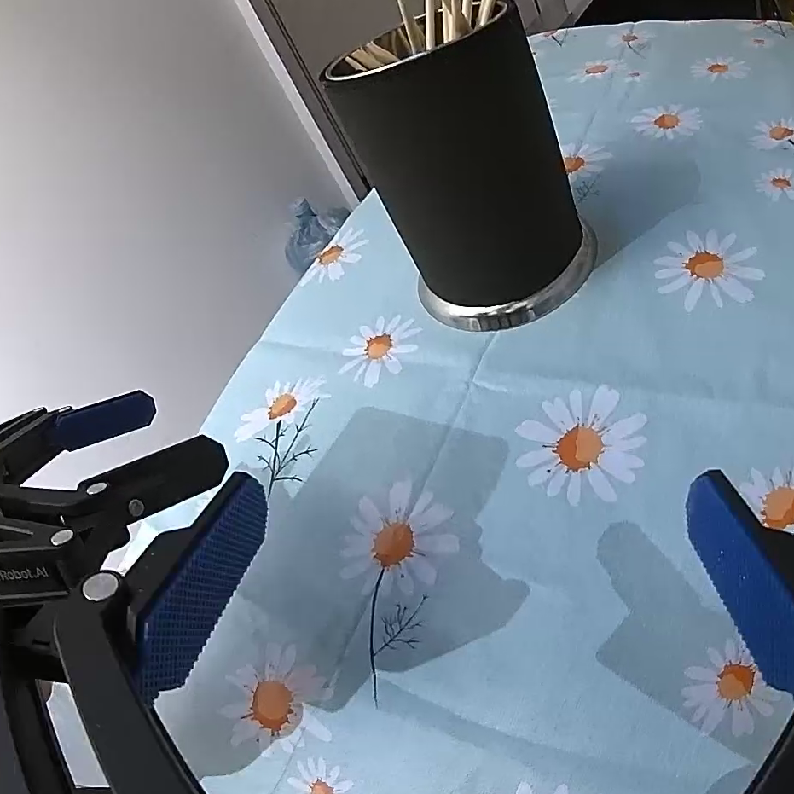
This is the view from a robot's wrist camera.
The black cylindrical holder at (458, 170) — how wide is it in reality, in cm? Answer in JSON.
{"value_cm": 10}
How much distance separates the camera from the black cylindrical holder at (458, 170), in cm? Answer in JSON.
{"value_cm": 24}
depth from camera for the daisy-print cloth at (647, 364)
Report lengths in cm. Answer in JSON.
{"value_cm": 26}
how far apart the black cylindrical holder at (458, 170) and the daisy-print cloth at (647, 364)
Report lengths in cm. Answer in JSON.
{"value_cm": 13}
